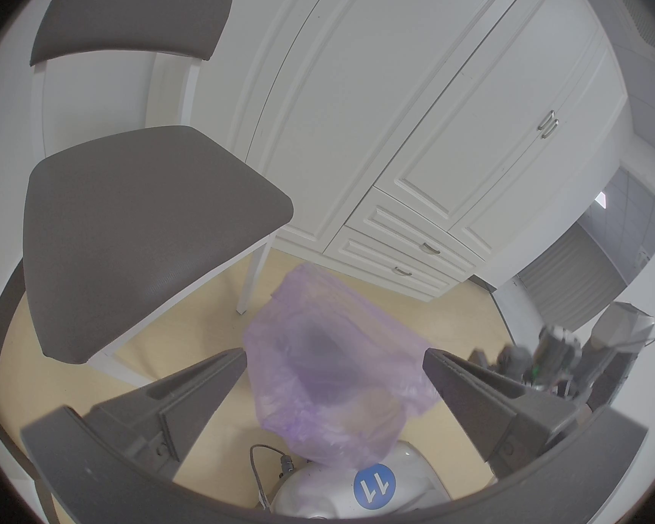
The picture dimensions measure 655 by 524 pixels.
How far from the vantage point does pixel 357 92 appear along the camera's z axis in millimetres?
402

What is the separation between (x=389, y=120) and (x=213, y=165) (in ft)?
1.506

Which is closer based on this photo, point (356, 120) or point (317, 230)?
point (356, 120)

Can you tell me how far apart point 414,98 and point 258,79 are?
417 mm

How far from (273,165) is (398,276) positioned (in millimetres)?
752

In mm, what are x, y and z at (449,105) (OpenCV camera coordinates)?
(341, -437, 396)

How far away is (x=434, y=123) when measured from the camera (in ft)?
1.449

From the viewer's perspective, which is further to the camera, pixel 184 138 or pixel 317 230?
pixel 317 230

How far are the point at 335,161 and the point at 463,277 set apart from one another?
3.025ft

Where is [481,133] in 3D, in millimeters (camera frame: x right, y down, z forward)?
(479, -398, 438)

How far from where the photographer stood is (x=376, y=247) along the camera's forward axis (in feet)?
2.643

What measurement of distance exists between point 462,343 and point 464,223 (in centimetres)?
86.4

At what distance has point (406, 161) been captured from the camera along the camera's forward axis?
538 millimetres

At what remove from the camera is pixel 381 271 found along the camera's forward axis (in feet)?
3.037

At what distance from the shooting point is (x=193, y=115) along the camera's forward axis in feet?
1.391

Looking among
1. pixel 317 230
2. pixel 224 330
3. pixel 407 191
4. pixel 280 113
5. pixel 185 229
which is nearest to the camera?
pixel 185 229

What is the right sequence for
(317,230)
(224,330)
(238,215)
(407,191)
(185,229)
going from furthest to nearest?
(317,230), (407,191), (224,330), (238,215), (185,229)

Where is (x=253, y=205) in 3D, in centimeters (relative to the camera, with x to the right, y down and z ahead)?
(-11.1, -8.5, 28.0)

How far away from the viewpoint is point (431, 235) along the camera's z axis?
2.431 feet

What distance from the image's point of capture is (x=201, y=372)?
0.063 m

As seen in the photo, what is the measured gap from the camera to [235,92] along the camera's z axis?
39.2 cm

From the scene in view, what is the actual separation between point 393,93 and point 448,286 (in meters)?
1.013
